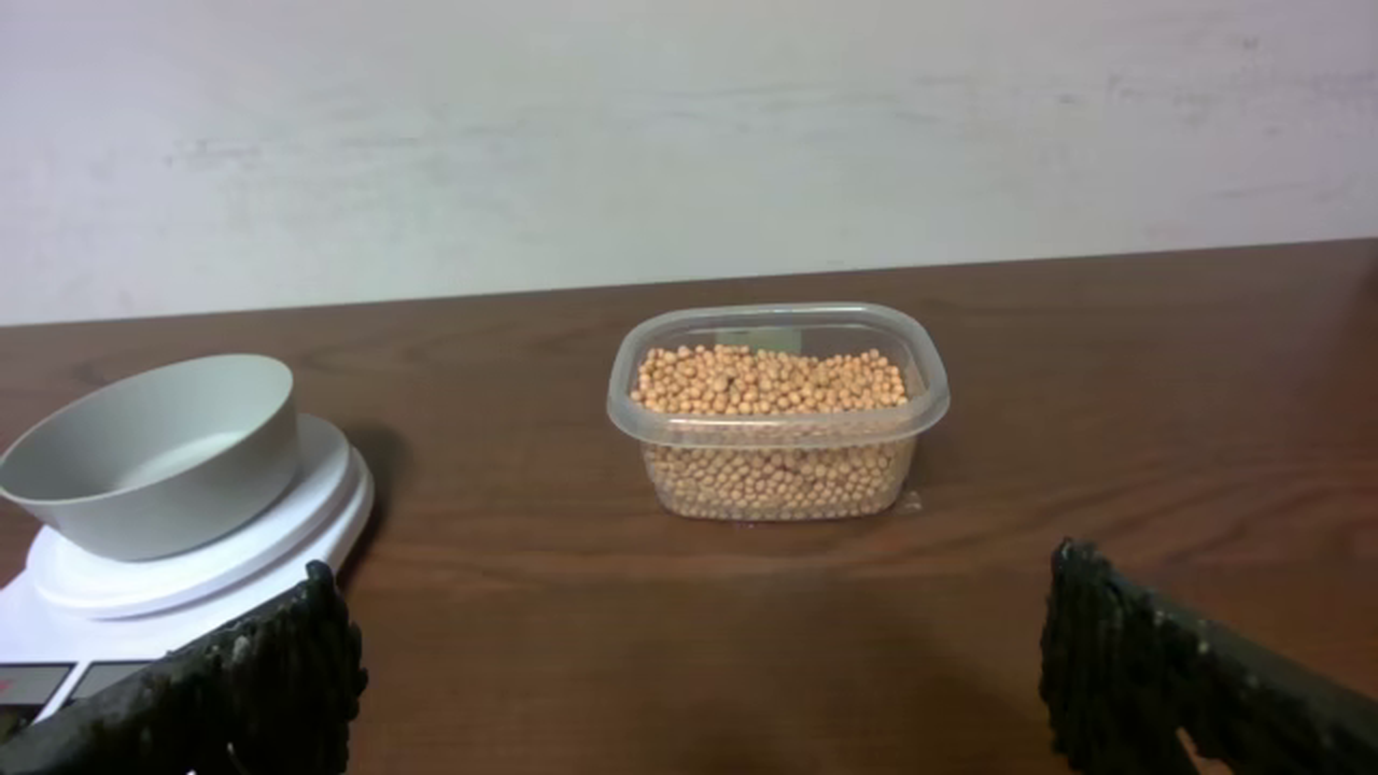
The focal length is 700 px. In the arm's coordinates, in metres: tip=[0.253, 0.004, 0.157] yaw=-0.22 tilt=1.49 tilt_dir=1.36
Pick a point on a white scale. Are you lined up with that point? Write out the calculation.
White scale: at (97, 614)
Going straight down, the gripper lands: below the picture
Gap right in the picture ≈ -0.265 m
Gap up in the picture ≈ 0.143 m
Picture right, in the arm's axes = (cos(yaw), sin(yaw)) = (cos(-0.22), sin(-0.22)) = (0.976, -0.218)
Picture up, in the arm's axes = (-sin(yaw), cos(yaw)) = (0.218, 0.976)
Move = gap right × picture right + gap up × picture up = -0.265 × (0.976, -0.218) + 0.143 × (0.218, 0.976) = (-0.227, 0.197) m
Target = tip + move = (0.253, 0.004) + (-0.227, 0.197) = (0.026, 0.201) m
Length of the move = √((-0.227)² + 0.197²) = 0.301 m
Lined up (within 0.02 m)? 0.301 ≥ 0.02, so no
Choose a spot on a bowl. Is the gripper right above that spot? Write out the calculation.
Bowl: at (160, 440)
Going straight down, the gripper lands: below the picture
Gap right in the picture ≈ -0.289 m
Gap up in the picture ≈ 0.238 m
Picture right, in the arm's axes = (cos(yaw), sin(yaw)) = (cos(-0.22), sin(-0.22)) = (0.976, -0.218)
Picture up, in the arm's axes = (-sin(yaw), cos(yaw)) = (0.218, 0.976)
Move = gap right × picture right + gap up × picture up = -0.289 × (0.976, -0.218) + 0.238 × (0.218, 0.976) = (-0.230, 0.295) m
Target = tip + move = (0.253, 0.004) + (-0.230, 0.295) = (0.023, 0.299) m
Length of the move = √((-0.230)² + 0.295²) = 0.374 m
Lined up (within 0.02 m)? 0.374 ≥ 0.02, so no
